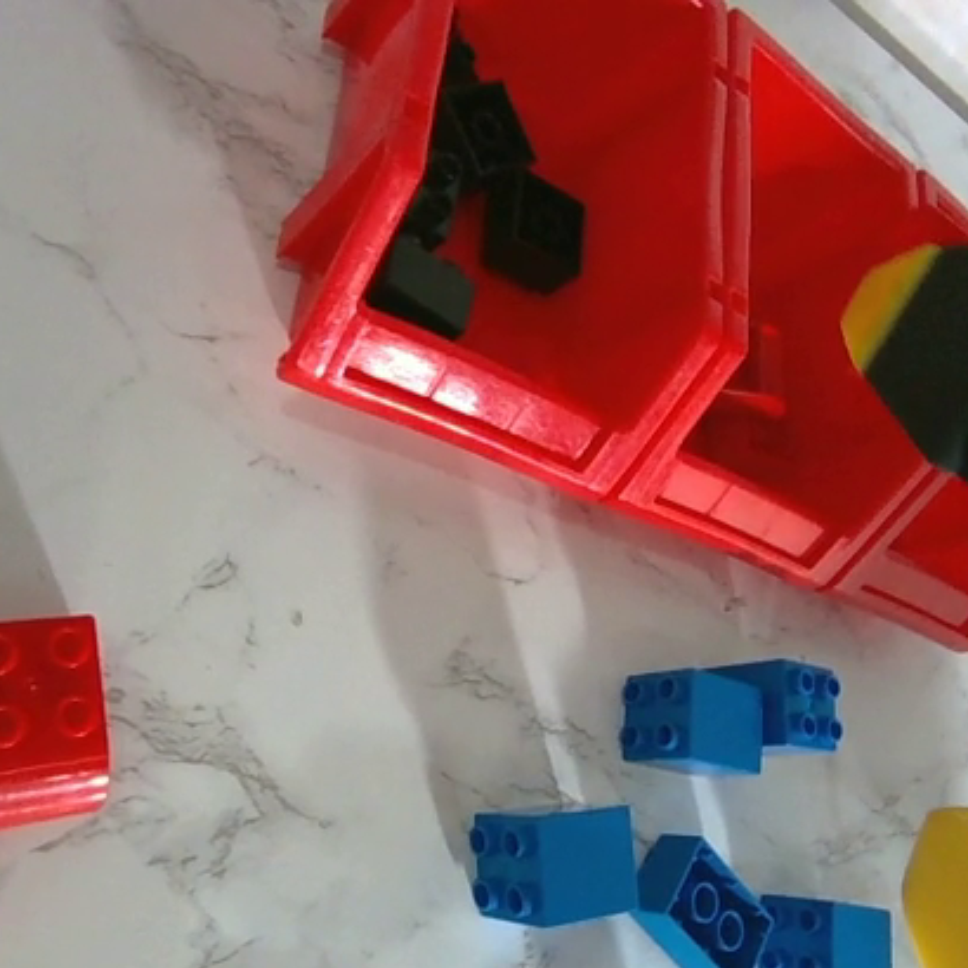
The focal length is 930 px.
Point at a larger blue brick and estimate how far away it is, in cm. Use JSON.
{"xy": [548, 867], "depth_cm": 26.8}
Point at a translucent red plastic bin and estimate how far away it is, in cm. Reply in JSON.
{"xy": [685, 390], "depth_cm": 29.4}
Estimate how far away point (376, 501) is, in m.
0.30
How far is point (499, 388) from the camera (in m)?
0.28
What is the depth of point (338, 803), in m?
0.27
